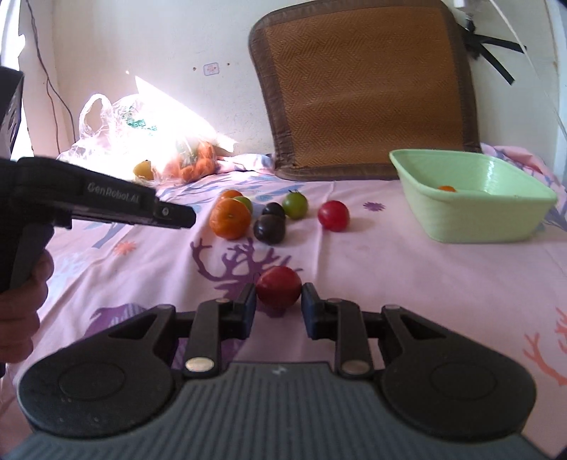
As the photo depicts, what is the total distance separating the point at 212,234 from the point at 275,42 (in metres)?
0.36

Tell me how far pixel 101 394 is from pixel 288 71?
0.49 meters

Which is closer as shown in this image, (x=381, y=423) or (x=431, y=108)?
(x=381, y=423)

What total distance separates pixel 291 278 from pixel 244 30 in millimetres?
479

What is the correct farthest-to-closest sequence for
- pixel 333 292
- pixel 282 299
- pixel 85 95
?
pixel 85 95 > pixel 333 292 > pixel 282 299

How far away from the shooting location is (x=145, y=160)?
0.49m

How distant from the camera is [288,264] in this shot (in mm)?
214

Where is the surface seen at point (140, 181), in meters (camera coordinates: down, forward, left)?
(-0.090, 0.454, 0.266)

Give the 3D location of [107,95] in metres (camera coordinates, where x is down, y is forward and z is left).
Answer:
(-0.350, 0.525, 0.452)

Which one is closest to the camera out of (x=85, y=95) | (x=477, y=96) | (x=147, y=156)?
(x=477, y=96)

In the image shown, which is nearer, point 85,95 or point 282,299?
point 282,299

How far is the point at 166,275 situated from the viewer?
0.22 m

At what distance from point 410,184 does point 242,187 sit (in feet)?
0.84

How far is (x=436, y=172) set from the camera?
1.008ft

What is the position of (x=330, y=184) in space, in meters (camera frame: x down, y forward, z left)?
(-0.060, 0.358, -0.073)

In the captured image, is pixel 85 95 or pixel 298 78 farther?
pixel 85 95

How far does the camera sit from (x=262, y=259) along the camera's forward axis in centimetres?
22.4

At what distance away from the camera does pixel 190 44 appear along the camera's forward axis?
426mm

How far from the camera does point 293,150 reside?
0.48 meters

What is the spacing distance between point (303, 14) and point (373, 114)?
0.22 m

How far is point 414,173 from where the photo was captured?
1.037 ft

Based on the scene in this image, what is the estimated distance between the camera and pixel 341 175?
1.304 ft

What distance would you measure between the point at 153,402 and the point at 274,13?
53.0 cm
